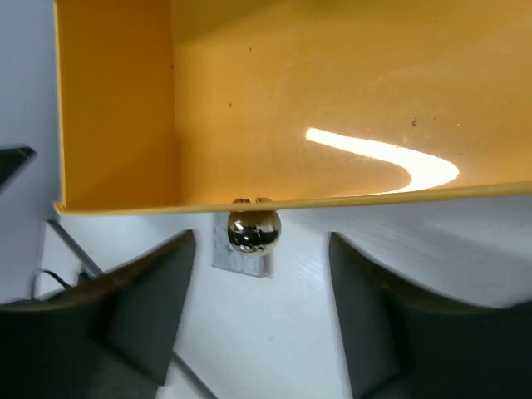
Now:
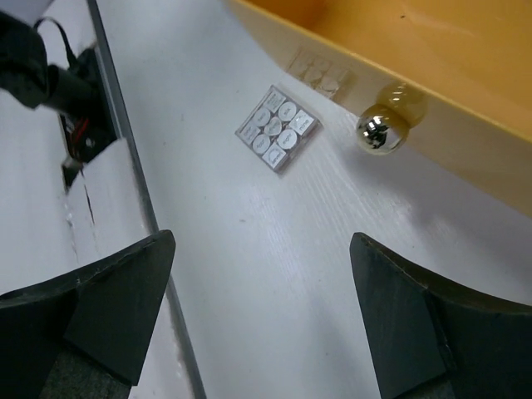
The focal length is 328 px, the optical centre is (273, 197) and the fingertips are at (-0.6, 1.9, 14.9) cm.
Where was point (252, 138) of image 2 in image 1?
[226, 262]
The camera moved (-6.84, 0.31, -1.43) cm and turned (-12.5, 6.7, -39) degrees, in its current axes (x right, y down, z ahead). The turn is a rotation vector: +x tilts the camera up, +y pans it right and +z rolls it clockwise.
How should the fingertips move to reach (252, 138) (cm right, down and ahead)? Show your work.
Same point in image 1: (226, 262)
Lens distortion: small
With the camera's turn undone = (226, 262) rotated by (12.5, -6.7, 39) degrees = (182, 138)
Shift in x = 182 - 252 = -70 px
Pixels from centre = 182 - 273 = -91 px
Depth = (focal length * move right - pixels from centre * move ahead) / shift = (328 * (-6.84) - (-91) * (-1.43)) / (-70) = (-2243.52 - 130.13) / (-70) = -2373.65 / (-70) = 33.9 cm
Right of the camera = (x - centre x) * depth / focal length = (252 - 273) * 33.9 / 328 = -2.2 cm
Down from the camera = (y - centre y) * depth / focal length = (138 - 197) * 33.9 / 328 = -6.1 cm
From the fingertips = (right, down, depth) - fingertips = (-2.2, -6.1, 33.9) - (-0.6, 1.9, 14.9) = (-1.6, -8.0, 19.0) cm
Would the fingertips close on that exact spot? no
